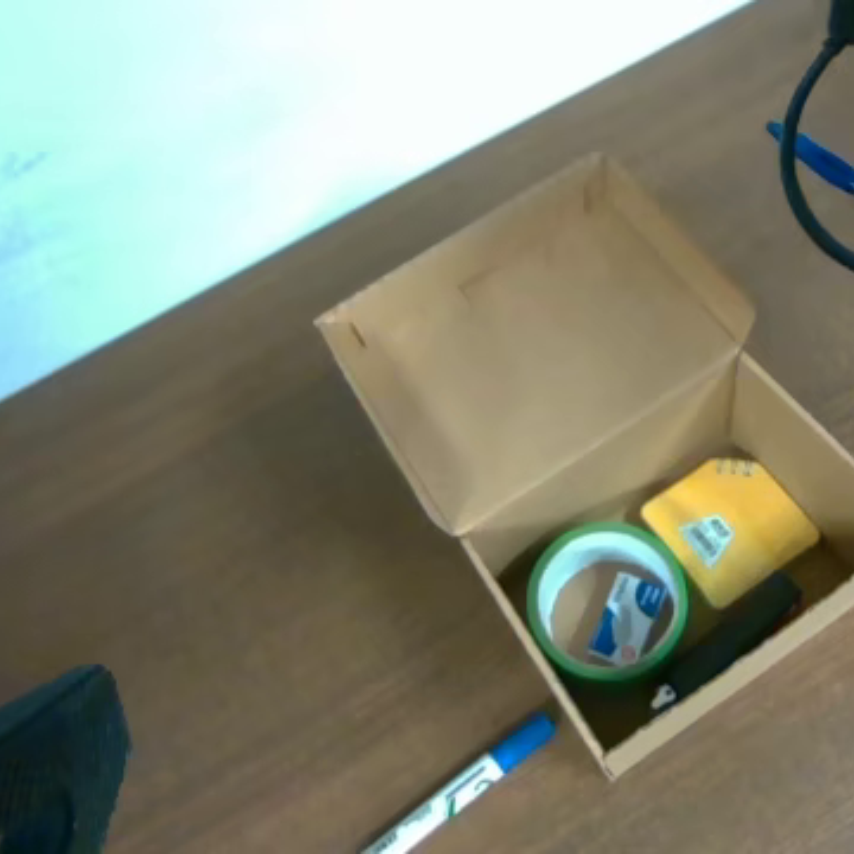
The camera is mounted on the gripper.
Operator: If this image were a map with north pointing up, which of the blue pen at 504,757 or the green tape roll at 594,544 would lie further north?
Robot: The green tape roll
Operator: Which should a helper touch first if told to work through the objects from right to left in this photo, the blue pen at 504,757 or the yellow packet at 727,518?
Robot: The yellow packet
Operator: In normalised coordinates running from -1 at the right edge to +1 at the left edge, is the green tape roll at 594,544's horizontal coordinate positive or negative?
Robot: Negative
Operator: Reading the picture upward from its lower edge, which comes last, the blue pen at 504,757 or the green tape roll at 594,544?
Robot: The green tape roll
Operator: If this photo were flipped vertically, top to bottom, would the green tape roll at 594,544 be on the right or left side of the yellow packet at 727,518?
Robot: Left
